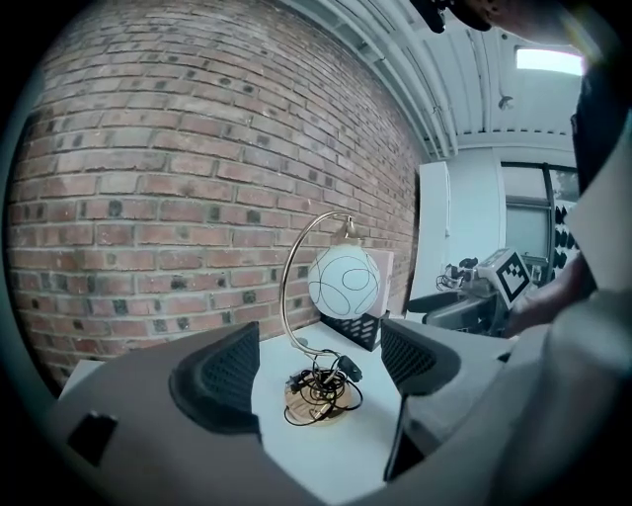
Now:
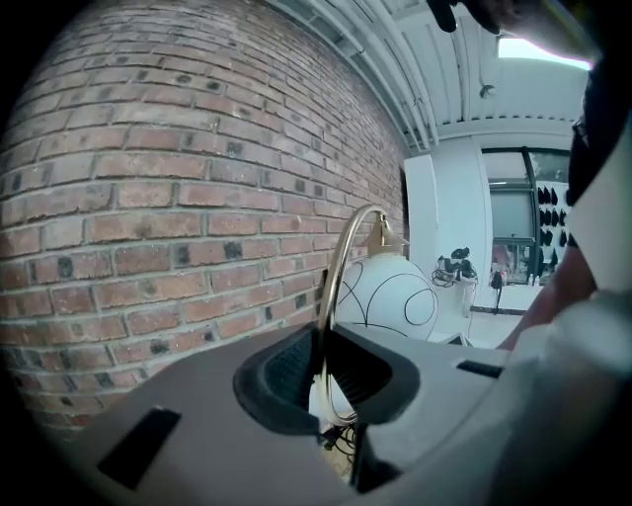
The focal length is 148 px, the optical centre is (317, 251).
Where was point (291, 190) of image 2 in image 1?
[305, 178]
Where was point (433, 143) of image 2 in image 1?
[452, 152]
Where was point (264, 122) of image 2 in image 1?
[287, 121]
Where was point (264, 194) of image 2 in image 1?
[282, 178]
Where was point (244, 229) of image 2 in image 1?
[264, 202]
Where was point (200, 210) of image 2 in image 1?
[233, 183]
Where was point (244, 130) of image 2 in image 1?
[271, 127]
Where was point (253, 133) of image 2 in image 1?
[278, 130]
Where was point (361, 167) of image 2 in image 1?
[372, 166]
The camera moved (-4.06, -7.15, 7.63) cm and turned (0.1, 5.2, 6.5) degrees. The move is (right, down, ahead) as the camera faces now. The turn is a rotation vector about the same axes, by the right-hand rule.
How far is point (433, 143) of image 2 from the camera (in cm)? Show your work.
Same point in image 1: (452, 152)
Lens distortion: too large to triangulate
Estimated depth ≈ 155.4 cm
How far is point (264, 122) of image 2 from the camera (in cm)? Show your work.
Same point in image 1: (287, 121)
Lens distortion: too large to triangulate
Estimated depth ≈ 31.5 cm
